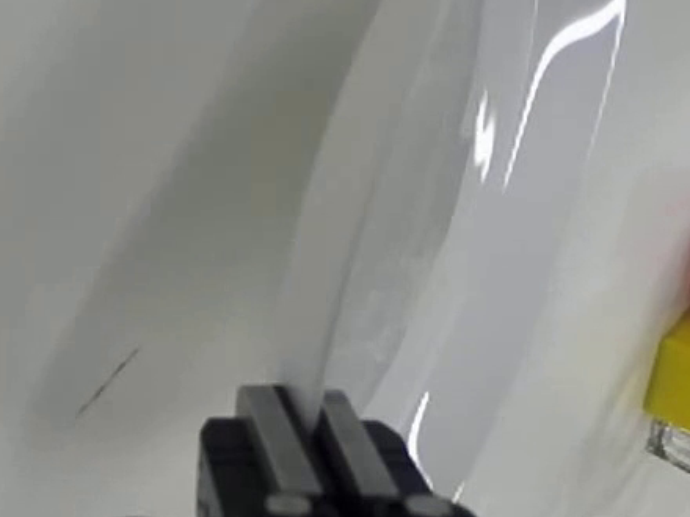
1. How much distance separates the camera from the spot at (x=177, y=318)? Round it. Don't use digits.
twenty-four centimetres
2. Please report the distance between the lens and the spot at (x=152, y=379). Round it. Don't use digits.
twenty-four centimetres
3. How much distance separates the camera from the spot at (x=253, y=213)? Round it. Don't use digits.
twenty-five centimetres
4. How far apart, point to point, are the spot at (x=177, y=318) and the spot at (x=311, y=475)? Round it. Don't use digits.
ten centimetres
